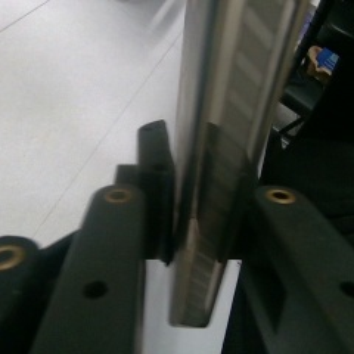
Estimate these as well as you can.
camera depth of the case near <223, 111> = 6.1 cm
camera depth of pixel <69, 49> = 21.6 cm
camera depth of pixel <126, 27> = 25.6 cm
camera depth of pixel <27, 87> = 18.4 cm
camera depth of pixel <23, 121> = 17.2 cm
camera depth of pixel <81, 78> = 20.7 cm
